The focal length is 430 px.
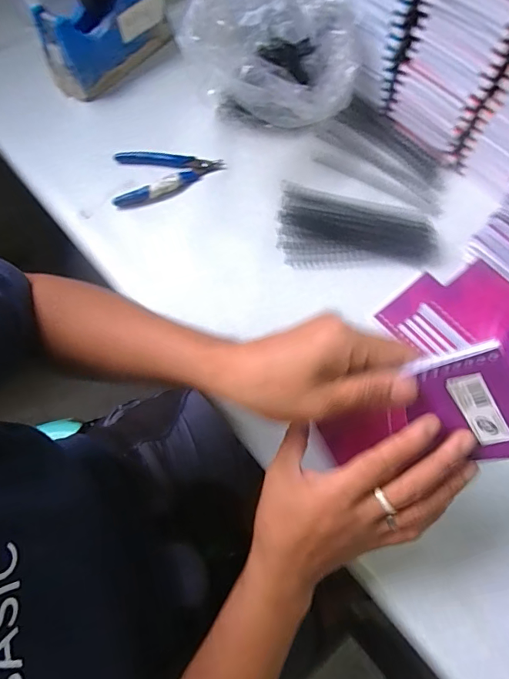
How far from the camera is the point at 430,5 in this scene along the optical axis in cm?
39.0

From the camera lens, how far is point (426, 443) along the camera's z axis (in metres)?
0.25

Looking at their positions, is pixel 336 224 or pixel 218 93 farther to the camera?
pixel 218 93

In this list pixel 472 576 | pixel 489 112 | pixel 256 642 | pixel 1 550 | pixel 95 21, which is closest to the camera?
pixel 1 550

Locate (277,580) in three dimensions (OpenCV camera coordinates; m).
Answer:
(0.015, 0.156, 0.282)

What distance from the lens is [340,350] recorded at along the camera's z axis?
0.805ft

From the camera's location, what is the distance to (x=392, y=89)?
0.47 metres

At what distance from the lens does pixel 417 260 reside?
439 mm

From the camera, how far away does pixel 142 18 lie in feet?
1.74

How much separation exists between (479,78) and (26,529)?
506 mm

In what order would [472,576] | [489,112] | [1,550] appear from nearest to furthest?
[1,550]
[472,576]
[489,112]

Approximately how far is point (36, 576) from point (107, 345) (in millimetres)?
141

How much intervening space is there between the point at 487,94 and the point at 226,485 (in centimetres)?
48.2

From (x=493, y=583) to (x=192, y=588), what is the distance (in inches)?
10.30

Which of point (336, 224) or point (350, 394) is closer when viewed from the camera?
point (350, 394)

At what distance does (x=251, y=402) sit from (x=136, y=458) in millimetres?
268

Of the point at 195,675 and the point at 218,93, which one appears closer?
the point at 195,675

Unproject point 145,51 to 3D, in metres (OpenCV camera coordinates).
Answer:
(-0.140, -0.371, 0.553)

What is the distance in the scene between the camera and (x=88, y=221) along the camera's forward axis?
1.523 ft

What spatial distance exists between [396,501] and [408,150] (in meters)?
0.41

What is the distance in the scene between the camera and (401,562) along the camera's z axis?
0.33 meters

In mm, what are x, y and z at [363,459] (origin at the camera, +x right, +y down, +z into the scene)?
(66, 73, 265)

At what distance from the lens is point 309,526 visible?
0.28m
